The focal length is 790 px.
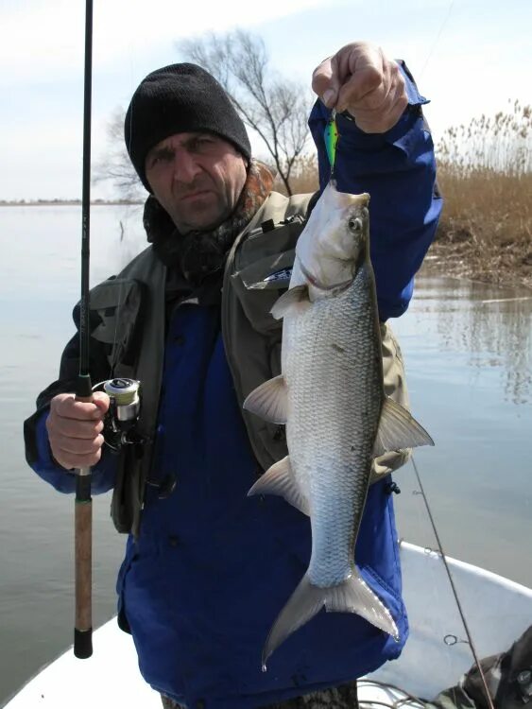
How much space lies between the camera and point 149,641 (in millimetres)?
2150

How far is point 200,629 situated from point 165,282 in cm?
97

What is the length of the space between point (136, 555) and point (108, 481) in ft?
1.02

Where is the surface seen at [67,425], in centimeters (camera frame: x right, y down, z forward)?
(-52, 19, 207)

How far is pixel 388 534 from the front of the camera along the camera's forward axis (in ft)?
6.97

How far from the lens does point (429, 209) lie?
6.27 feet

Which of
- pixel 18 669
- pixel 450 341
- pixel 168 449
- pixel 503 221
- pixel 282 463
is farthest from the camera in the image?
pixel 503 221

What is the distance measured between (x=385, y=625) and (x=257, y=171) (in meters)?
1.38

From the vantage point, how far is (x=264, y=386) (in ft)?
5.81

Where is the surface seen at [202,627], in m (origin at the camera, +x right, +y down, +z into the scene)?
(-0.17, 0.71, 2.06)

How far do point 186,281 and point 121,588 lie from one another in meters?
0.92

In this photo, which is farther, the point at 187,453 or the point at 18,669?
the point at 18,669

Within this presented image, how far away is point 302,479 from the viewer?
183cm

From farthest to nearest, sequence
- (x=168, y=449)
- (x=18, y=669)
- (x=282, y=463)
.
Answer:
(x=18, y=669) → (x=168, y=449) → (x=282, y=463)

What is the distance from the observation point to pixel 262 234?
7.04 feet

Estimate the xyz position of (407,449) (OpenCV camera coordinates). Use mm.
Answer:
(381, 255, 2119)

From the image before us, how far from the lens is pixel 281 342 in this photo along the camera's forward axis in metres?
2.07

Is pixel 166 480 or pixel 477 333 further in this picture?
pixel 477 333

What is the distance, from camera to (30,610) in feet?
14.2

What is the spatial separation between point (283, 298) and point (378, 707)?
2.43m

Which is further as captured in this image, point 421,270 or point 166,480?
point 421,270

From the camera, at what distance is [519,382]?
7.84 metres

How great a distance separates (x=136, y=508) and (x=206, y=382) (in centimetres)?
41
